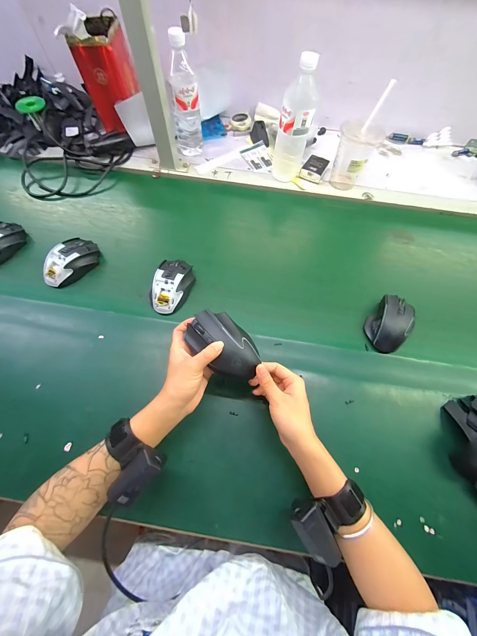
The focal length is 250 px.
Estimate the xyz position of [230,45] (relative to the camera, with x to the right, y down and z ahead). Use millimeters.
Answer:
(-19, -669, 615)

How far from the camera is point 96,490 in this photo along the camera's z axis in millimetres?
309

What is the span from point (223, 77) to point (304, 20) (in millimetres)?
219

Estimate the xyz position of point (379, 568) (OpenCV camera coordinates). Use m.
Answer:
(0.158, 0.282, 0.282)

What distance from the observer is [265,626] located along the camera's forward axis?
0.24m

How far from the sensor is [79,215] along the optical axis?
59.0cm

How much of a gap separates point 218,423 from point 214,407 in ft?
0.09

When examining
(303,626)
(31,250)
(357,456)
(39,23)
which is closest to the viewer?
(303,626)

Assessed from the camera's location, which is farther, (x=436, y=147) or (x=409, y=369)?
(x=436, y=147)

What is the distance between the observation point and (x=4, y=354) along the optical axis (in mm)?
435

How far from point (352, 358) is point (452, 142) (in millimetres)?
761

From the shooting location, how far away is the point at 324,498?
308mm

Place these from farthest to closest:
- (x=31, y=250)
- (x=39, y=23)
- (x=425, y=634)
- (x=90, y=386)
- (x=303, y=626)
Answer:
(x=39, y=23) > (x=31, y=250) > (x=90, y=386) > (x=303, y=626) > (x=425, y=634)

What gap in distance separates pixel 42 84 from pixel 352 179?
91.6 centimetres

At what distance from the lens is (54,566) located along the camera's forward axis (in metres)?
0.26

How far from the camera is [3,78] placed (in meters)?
0.86

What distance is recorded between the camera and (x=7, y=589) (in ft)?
0.73

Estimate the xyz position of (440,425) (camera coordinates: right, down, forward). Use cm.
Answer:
(32.0, 17.1, 39.7)

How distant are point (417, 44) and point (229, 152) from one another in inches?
19.79

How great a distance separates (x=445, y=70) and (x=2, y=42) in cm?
130.3

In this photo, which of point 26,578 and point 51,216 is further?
point 51,216

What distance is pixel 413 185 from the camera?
2.185ft

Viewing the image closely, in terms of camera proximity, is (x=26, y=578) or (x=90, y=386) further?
(x=90, y=386)
